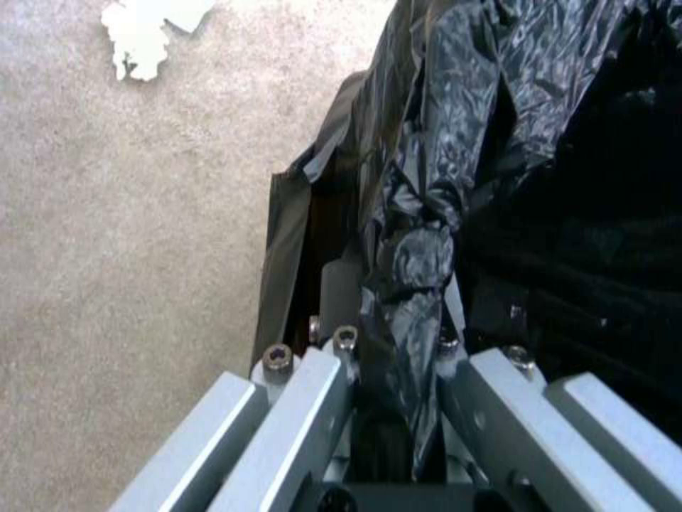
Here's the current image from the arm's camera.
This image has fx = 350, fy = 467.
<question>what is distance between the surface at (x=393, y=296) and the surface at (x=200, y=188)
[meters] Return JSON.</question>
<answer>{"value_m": 0.375}</answer>
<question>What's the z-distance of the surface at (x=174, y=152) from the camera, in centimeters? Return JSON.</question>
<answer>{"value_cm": 40.4}</answer>
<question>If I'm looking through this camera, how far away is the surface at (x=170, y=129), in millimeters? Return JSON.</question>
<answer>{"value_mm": 406}</answer>
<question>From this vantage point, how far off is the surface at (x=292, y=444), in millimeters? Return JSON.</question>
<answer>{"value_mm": 70}</answer>
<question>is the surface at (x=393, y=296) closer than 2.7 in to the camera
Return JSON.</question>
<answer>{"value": false}</answer>
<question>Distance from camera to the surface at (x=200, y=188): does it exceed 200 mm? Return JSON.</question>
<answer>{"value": true}</answer>
